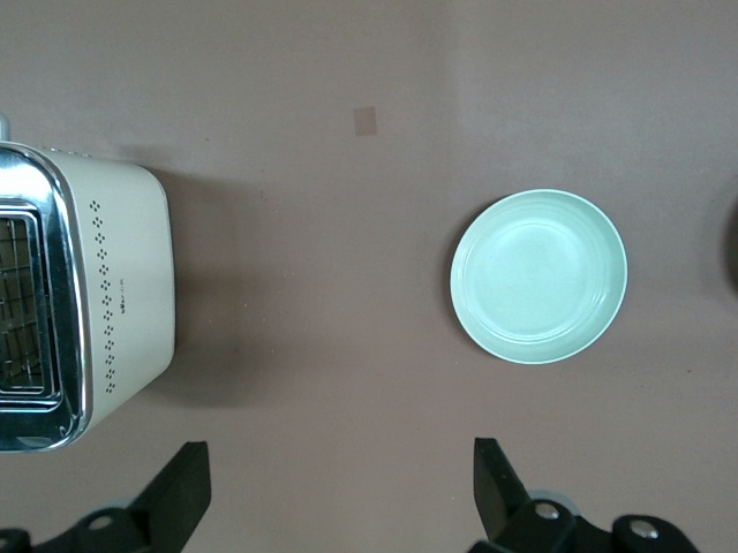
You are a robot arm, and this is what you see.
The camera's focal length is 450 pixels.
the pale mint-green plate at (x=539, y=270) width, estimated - 19.8 centimetres.
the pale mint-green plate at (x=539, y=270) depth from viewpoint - 51.4 centimetres.
